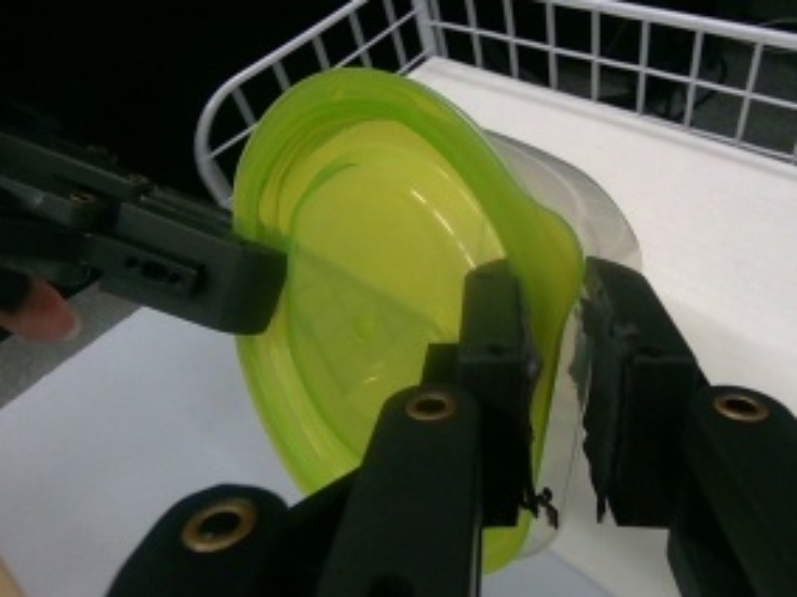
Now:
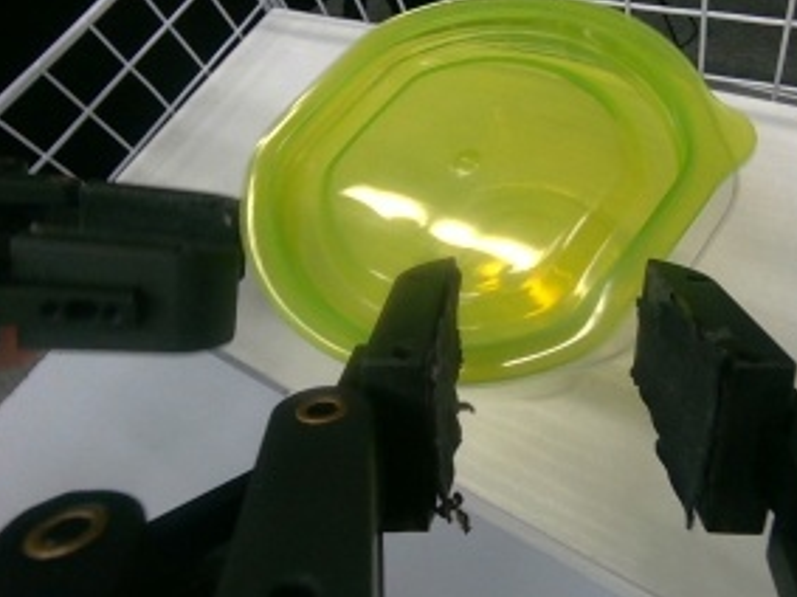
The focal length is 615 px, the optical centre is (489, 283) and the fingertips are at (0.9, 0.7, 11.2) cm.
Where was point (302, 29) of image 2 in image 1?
[458, 75]
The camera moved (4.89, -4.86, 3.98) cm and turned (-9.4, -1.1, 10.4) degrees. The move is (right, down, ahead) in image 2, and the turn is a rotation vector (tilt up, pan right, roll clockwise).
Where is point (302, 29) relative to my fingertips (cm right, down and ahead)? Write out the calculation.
Same point in image 1: (458, 75)
Lens distortion: small
With the camera's turn undone = (458, 75) rotated by (9.4, 1.1, -10.4) degrees = (419, -35)
Disparity in x = 419 - 302 = 117 px
Pixels from centre = 419 - 489 = -70 px
Depth = (focal length * move right - pixels from centre * move ahead) / disparity = (615 * 4.89 - (-70) * 3.98) / 117 = (3007.35 - (-278.6)) / 117 = 3285.95 / 117 = 28.1 cm
Right of the camera = (x - centre x) * depth / focal length = (302 - 489) * 28.1 / 615 = -8.5 cm
Down from the camera = (y - centre y) * depth / focal length = (29 - 283) * 28.1 / 615 = -11.6 cm
From the fingertips = (right, down, depth) - fingertips = (-8.5, -11.6, 28.1) - (0.9, 0.7, 11.2) = (-9.4, -12.3, 16.9) cm
Would closing now pinch that exact spot? no
